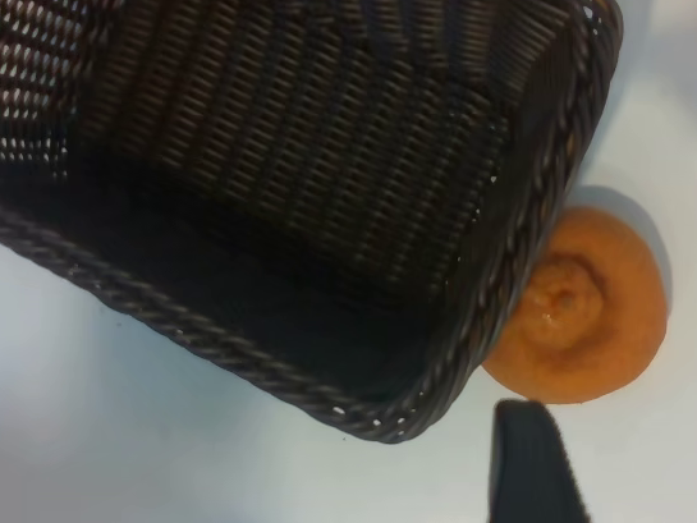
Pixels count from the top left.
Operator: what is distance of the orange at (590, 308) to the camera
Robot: Around 30 cm
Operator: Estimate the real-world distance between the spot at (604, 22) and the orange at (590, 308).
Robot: Around 13 cm
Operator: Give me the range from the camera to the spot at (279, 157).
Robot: Around 37 cm
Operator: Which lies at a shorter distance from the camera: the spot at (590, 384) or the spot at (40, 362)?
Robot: The spot at (590, 384)
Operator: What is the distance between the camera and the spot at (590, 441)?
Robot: Around 34 cm
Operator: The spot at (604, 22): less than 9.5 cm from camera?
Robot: No
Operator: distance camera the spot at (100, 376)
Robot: Around 42 cm
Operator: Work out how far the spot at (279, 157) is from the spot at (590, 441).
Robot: Around 23 cm
